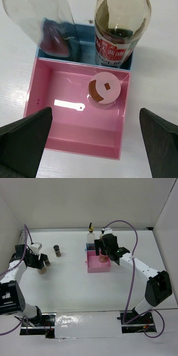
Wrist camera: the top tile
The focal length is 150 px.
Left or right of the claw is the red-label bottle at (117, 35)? right
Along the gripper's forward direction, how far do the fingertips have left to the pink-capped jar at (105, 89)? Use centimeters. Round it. 6cm
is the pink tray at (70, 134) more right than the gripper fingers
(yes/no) no
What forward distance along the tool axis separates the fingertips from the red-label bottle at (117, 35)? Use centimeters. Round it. 8cm
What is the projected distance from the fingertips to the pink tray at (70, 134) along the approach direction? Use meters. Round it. 0.05m
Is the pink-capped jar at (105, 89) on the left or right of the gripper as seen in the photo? right
